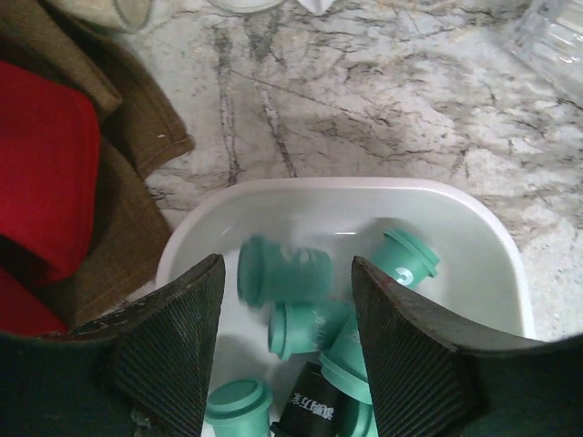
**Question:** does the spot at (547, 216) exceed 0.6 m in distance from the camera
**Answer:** nope

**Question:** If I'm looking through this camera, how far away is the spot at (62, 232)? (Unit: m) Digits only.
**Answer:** 0.179

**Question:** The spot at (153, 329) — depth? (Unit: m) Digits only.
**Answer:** 0.076

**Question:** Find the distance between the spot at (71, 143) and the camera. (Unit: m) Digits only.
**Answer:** 0.173

